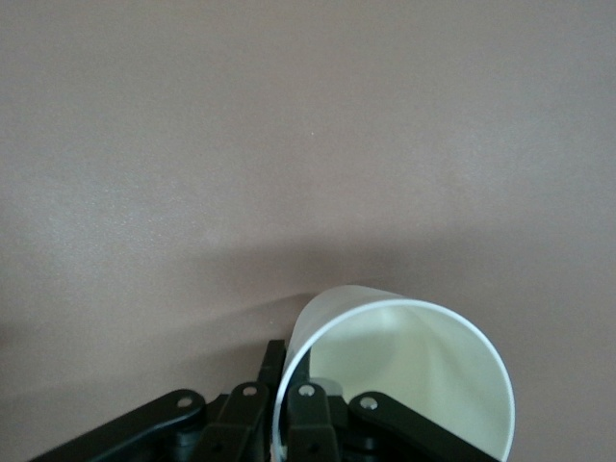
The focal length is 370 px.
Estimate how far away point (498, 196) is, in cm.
23.3
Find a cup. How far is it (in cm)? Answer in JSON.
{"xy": [371, 339], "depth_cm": 19.5}
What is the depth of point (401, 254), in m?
0.222
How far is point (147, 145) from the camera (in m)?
0.201
